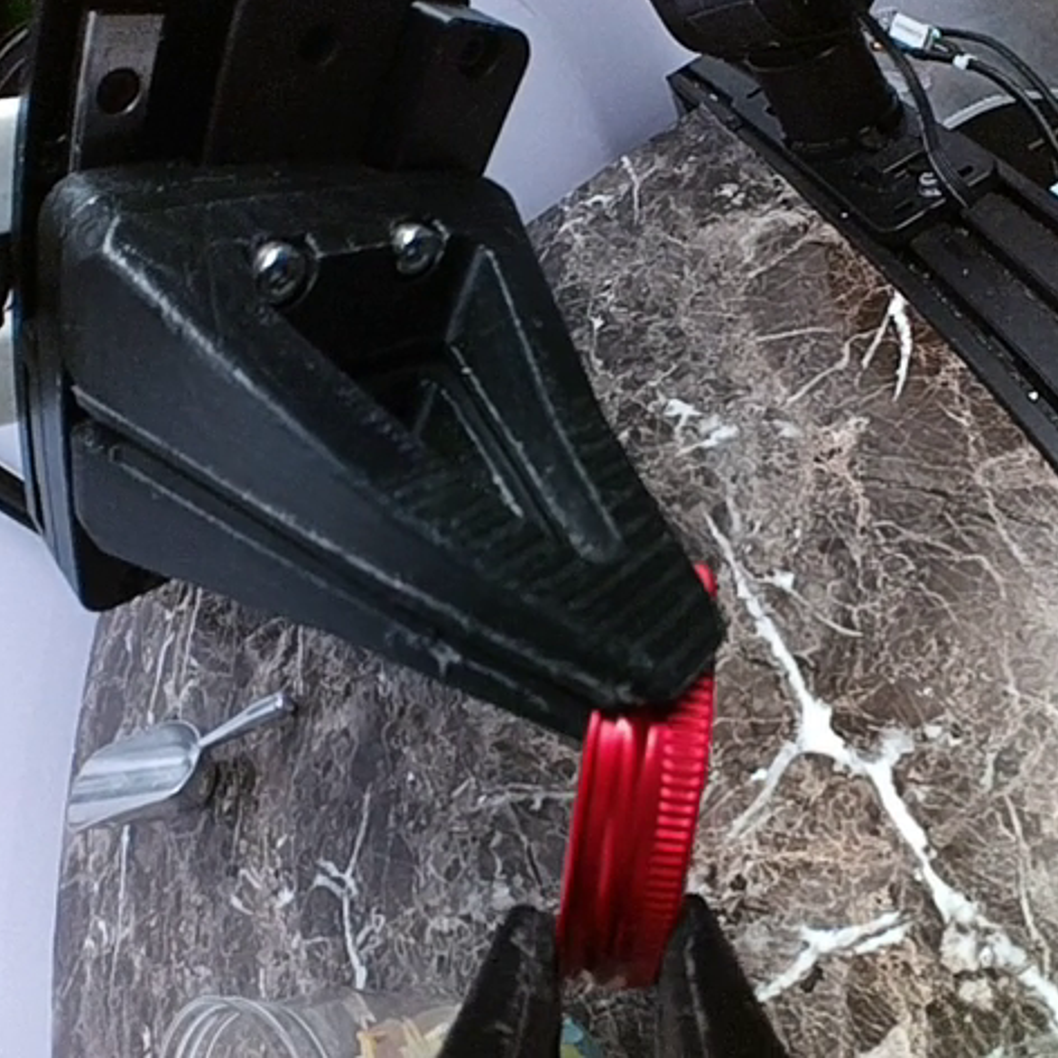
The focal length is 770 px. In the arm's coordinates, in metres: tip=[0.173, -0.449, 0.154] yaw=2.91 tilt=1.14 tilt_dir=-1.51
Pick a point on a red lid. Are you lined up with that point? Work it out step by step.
Red lid: pixel (646, 756)
Where the gripper would land if lowered vertically: (866, 957)
Offset right in the image ~ 0.020 m, ignoring height (the point only appears left of the landing spot because of the viewpoint)
Offset up in the image ~ 0.015 m
Image right, in the arm's axes = (cos(yaw), sin(yaw)) = (cos(2.91), sin(2.91)) = (-0.973, 0.230)
Image up, in the arm's axes = (-sin(yaw), cos(yaw)) = (-0.230, -0.973)
Move = offset right * image right + offset up * image up = 0.020 * (-0.973, 0.230) + 0.015 * (-0.230, -0.973) = (-0.023, -0.010) m
Target = tip + move = (0.173, -0.449) + (-0.023, -0.010) = (0.150, -0.459) m
Length of the move = sqrt((-0.023)**2 + (-0.010)**2) = 0.025 m
Lined up (within 0.02 m)? 0.025 >= 0.02, so no
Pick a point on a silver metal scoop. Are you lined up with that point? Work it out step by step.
Silver metal scoop: pixel (149, 776)
Where the gripper would land if lowered vertically: (866, 957)
Offset right in the image ~ -0.363 m
Offset up in the image ~ 0.095 m
Image right, in the arm's axes = (cos(yaw), sin(yaw)) = (cos(2.91), sin(2.91)) = (-0.973, 0.230)
Image up, in the arm's axes = (-sin(yaw), cos(yaw)) = (-0.230, -0.973)
Move = offset right * image right + offset up * image up = -0.363 * (-0.973, 0.230) + 0.095 * (-0.230, -0.973) = (0.331, -0.176) m
Target = tip + move = (0.173, -0.449) + (0.331, -0.176) = (0.504, -0.625) m
Length of the move = sqrt(0.331**2 + (-0.176)**2) = 0.375 m
Lined up (within 0.02 m)? 0.375 >= 0.02, so no
